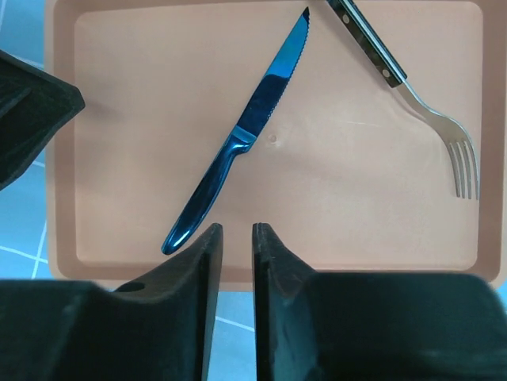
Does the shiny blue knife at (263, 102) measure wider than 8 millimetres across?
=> yes
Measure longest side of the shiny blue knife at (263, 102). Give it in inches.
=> 8.1 inches
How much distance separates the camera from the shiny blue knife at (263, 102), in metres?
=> 0.239 metres
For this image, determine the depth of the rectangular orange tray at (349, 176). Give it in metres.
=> 0.241 metres
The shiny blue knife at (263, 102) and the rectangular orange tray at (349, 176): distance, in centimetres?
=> 8.7 centimetres
